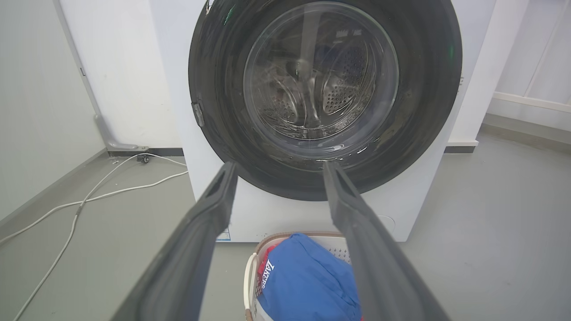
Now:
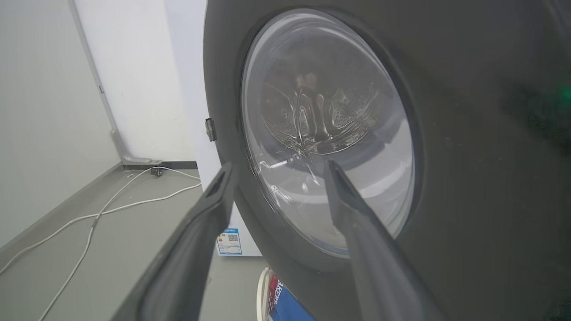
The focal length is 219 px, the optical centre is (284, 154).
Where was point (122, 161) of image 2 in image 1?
[107, 147]
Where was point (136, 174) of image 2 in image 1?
[122, 160]
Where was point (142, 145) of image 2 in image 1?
[127, 130]
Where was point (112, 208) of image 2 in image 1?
[97, 195]
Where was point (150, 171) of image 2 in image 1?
[136, 158]
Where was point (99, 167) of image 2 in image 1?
[83, 153]
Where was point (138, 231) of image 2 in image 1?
[124, 218]
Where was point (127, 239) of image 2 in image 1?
[113, 226]
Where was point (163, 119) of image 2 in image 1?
[149, 104]
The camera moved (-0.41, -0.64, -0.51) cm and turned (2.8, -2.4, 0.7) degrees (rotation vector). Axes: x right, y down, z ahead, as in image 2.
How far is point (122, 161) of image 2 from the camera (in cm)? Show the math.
In image 1: (107, 147)
Lens distortion: small
Without the rotation = (107, 147) rotated by (-2.8, 2.4, -0.7) degrees = (122, 160)
Parallax in y = 160 − 161 = -1 px, too small to triangulate
Depth by eye ≈ 118.8 cm
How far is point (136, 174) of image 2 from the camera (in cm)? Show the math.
In image 1: (122, 160)
Lens distortion: small
Without the rotation = (122, 160) rotated by (-2.8, 2.4, -0.7) degrees = (136, 172)
Parallax in y = 172 − 174 = -2 px, too small to triangulate
Depth by eye ≈ 121.4 cm
